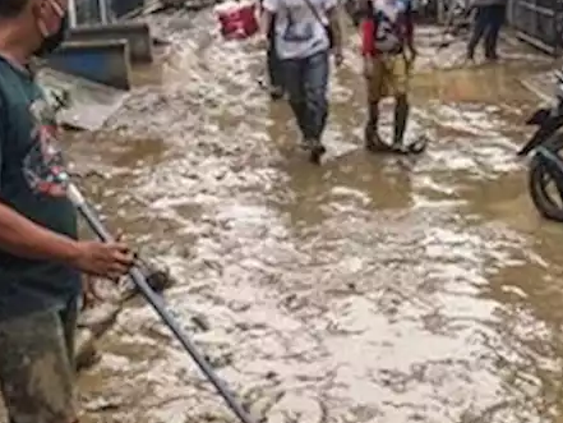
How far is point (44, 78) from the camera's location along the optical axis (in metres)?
12.9

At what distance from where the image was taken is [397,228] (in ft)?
26.3

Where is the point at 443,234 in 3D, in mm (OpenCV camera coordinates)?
(986, 143, 7838)

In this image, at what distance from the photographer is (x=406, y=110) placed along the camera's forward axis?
1039 cm

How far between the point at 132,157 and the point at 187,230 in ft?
9.46

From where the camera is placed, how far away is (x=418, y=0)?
18.3 m

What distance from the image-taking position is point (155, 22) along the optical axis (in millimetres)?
24425

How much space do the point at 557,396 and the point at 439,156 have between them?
16.9ft

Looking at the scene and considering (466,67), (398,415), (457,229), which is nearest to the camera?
(398,415)

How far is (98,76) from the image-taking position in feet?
48.4

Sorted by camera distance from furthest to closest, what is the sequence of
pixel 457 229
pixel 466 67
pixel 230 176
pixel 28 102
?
1. pixel 466 67
2. pixel 230 176
3. pixel 457 229
4. pixel 28 102

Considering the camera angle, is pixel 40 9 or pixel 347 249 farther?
pixel 347 249

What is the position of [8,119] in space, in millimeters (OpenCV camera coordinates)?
(-725, -243, 3391)

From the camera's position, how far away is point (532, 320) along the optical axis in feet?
20.3

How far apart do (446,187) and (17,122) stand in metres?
6.02

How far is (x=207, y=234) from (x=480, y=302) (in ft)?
7.14

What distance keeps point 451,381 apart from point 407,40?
17.9ft

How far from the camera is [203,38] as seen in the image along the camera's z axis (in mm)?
21206

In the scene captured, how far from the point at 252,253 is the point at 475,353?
2.14 metres

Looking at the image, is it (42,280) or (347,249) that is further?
(347,249)

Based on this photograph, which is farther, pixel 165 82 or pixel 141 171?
pixel 165 82

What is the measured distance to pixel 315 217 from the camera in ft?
27.6

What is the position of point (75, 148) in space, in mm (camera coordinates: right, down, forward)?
(-1846, -559, 11484)
